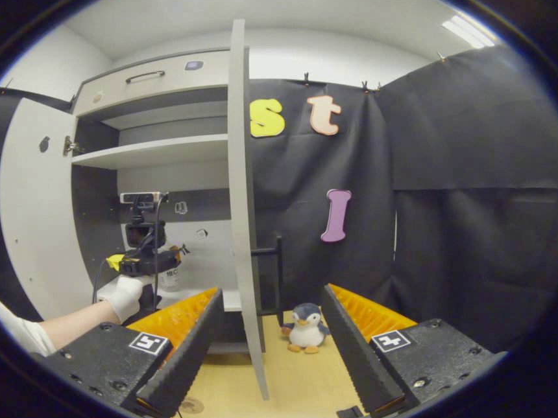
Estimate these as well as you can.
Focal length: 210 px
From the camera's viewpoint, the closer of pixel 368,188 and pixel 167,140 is pixel 167,140.
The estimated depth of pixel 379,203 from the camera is one hundred two centimetres.
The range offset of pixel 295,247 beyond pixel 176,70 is sixty-four centimetres.
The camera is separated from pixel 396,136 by ninety-four centimetres.
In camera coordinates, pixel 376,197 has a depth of one hundred two centimetres.
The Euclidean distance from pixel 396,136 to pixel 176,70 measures one hundred seven centimetres.
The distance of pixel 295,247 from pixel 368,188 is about fifty-one centimetres.
